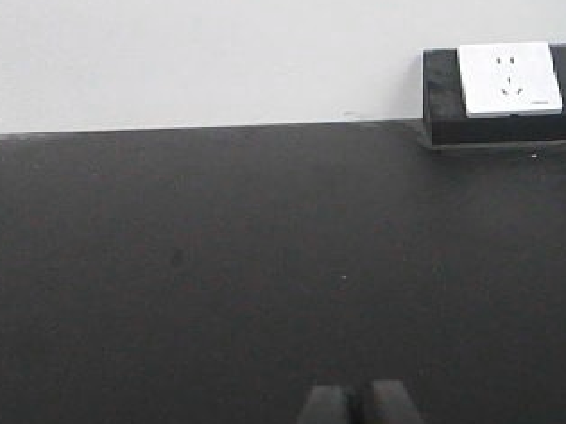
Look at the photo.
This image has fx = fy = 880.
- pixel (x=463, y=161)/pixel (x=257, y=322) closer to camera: pixel (x=257, y=322)
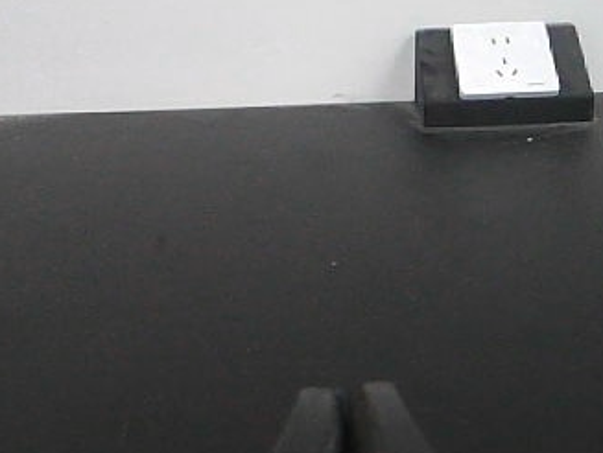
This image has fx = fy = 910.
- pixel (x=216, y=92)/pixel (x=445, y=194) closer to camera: pixel (x=445, y=194)
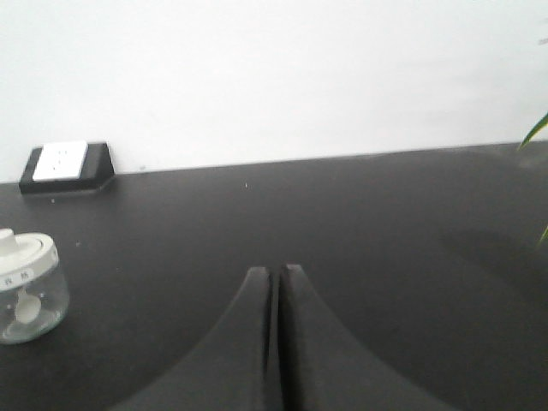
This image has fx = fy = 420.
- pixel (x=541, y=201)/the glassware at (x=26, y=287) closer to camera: the glassware at (x=26, y=287)
